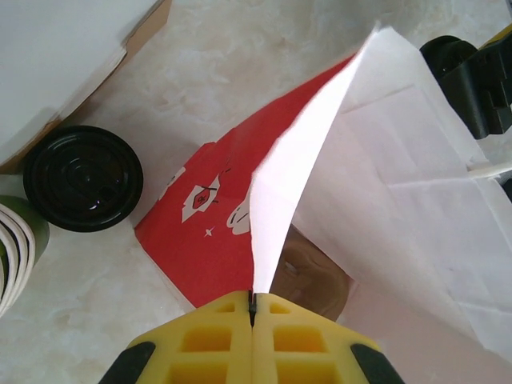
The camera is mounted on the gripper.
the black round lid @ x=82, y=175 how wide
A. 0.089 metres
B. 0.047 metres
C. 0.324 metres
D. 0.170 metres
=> A
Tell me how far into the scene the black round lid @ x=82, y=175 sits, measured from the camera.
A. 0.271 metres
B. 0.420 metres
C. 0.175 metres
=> A
